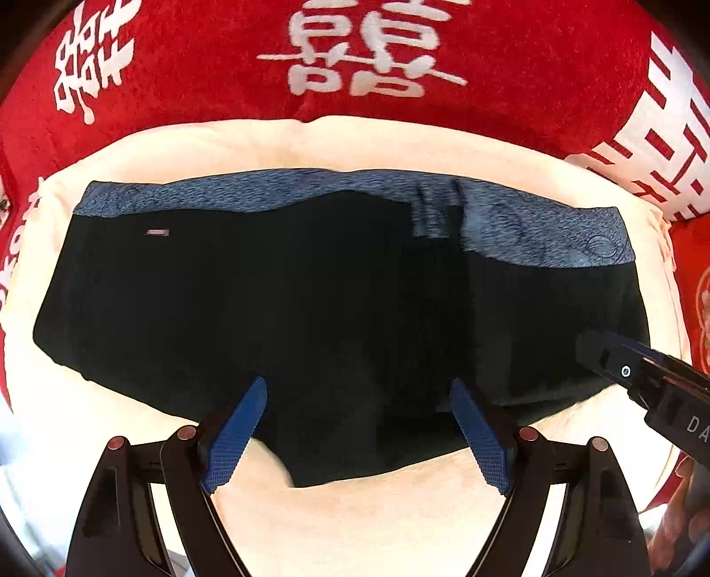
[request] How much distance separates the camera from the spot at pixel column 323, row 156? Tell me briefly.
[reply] Roughly 220 mm.
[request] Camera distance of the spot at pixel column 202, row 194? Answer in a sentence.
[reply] The spot at pixel column 202, row 194 sits about 185 mm away.
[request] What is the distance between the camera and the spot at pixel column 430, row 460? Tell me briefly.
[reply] About 179 mm.
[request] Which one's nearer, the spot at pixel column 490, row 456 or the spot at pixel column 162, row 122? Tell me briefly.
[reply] the spot at pixel column 490, row 456
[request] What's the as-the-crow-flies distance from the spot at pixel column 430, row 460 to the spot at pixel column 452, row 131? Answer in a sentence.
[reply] They're about 295 mm apart.
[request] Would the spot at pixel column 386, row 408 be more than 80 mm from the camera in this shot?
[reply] Yep
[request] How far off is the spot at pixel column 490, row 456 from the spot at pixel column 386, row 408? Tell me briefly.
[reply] Around 95 mm, point to point.
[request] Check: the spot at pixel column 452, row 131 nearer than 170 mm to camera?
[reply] Nope
